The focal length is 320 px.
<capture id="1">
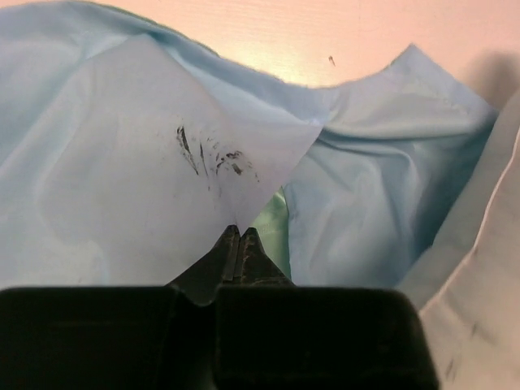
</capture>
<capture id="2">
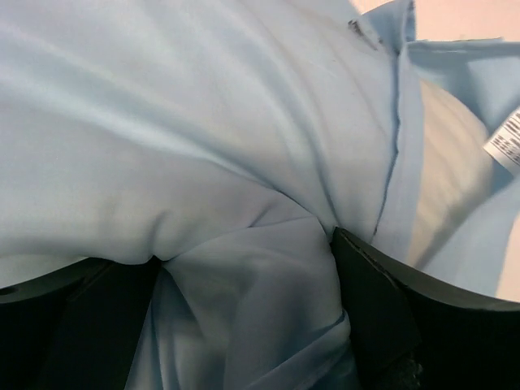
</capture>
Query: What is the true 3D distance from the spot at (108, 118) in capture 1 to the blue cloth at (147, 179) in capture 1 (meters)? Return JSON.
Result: {"result_m": 0.07}
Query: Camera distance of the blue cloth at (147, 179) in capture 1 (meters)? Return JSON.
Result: {"result_m": 0.32}
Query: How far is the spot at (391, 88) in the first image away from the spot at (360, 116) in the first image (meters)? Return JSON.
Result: {"result_m": 0.04}
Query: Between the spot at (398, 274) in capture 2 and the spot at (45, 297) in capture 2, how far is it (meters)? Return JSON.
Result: {"result_m": 0.09}
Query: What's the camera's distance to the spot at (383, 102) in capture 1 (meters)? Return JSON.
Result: {"result_m": 0.32}
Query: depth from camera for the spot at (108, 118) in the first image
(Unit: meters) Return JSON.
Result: {"result_m": 0.31}
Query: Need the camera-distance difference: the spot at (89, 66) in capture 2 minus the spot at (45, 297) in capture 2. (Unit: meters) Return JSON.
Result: {"result_m": 0.04}
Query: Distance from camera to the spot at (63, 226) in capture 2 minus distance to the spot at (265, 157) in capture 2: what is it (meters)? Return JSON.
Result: {"result_m": -0.04}
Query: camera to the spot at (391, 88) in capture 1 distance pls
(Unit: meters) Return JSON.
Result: {"result_m": 0.32}
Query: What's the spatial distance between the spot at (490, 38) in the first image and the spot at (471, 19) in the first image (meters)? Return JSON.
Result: {"result_m": 0.03}
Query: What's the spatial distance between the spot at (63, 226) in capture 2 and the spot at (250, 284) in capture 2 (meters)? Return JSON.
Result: {"result_m": 0.07}
